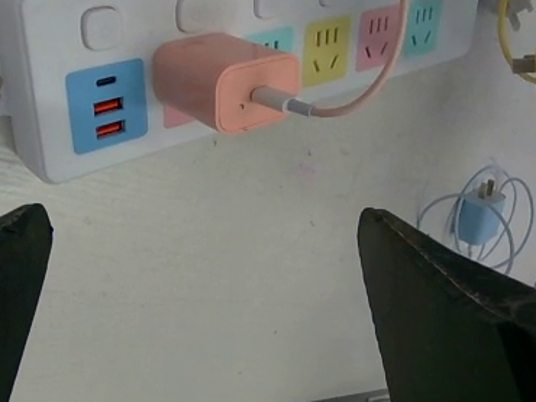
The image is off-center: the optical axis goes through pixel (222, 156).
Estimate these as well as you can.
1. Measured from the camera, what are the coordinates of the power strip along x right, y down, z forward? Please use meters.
(-0.062, -0.047, 0.198)
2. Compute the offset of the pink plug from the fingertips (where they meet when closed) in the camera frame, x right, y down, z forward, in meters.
(0.004, -0.043, 0.053)
